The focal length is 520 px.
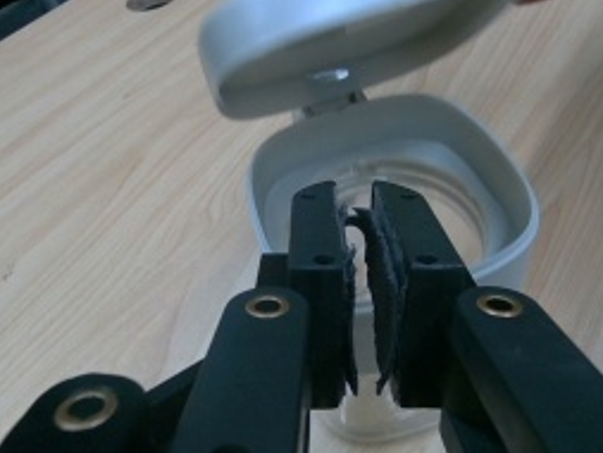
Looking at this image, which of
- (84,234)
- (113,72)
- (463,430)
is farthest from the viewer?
(113,72)

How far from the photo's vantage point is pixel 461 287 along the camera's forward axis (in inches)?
3.19

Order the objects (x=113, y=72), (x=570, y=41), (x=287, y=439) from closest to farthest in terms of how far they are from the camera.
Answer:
(x=287, y=439) → (x=570, y=41) → (x=113, y=72)

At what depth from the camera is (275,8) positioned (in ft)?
0.494

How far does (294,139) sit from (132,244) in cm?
13.2

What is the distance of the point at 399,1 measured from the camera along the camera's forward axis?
148 mm

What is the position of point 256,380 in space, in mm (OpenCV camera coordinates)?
(-5, 18, 62)

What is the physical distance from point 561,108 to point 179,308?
251 mm

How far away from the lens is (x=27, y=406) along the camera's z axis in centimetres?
23.3

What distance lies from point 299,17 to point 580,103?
23.6cm

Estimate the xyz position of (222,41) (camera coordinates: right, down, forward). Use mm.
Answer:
(-24, -56, 159)

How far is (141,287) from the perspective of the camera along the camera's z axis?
0.268m

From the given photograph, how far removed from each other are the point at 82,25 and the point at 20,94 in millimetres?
102

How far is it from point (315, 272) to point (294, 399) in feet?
0.087

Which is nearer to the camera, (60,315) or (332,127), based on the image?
(332,127)

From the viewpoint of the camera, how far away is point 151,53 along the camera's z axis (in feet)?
1.376

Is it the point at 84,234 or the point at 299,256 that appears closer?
the point at 299,256

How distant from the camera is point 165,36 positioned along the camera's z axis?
435mm

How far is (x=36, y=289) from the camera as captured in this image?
0.278m

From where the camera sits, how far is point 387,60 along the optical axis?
0.196m

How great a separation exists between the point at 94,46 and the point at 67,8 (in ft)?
0.294

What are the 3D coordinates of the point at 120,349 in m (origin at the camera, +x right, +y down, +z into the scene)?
(-0.085, 0.058, 0.246)

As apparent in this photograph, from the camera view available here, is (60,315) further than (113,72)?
No
